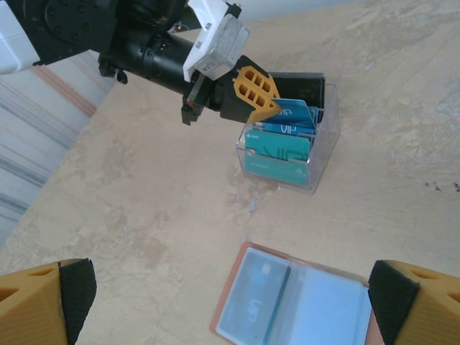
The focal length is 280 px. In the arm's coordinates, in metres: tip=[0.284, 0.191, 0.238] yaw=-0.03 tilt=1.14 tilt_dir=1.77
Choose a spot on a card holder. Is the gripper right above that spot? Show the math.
Card holder: pixel (295, 302)
Where the gripper would land: (335, 335)
Error right in the image ≈ -0.033 m
Error up in the image ≈ 0.029 m
Image right, in the arm's axes = (cos(yaw), sin(yaw)) = (cos(-0.03), sin(-0.03)) = (1.000, -0.030)
Image up, in the arm's axes = (-sin(yaw), cos(yaw)) = (0.030, 1.000)
Move = error right × image right + error up × image up = -0.033 × (1.000, -0.030) + 0.029 × (0.030, 1.000) = (-0.032, 0.030) m
Goal = tip + move = (0.284, 0.191) + (-0.032, 0.030) = (0.252, 0.221) m
Length of the move = √((-0.032)² + 0.030²) = 0.044 m
Lined up (within 0.02 m)? 0.044 ≥ 0.02, so no
